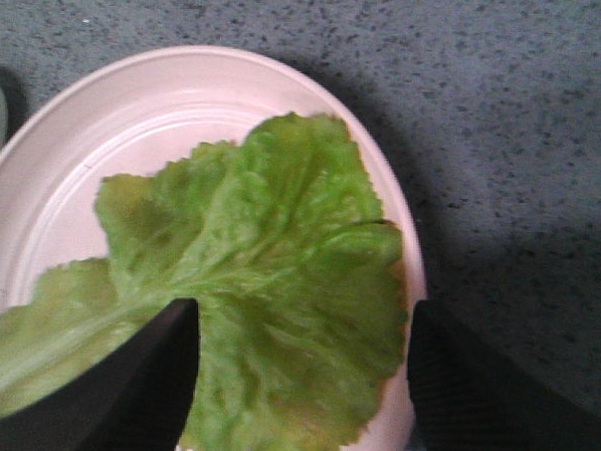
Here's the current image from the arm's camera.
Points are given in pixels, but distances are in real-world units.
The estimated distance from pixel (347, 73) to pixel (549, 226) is 8.9 centimeters.
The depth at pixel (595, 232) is 15.2 centimeters.
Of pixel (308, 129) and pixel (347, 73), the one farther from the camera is pixel (347, 73).
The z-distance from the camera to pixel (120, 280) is 17.7 centimeters.
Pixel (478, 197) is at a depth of 16.5 centimeters.
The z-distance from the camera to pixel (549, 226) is 15.7 centimeters.
